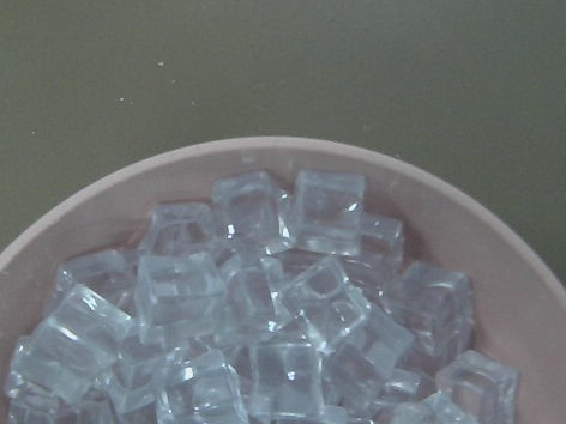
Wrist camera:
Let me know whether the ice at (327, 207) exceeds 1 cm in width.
yes
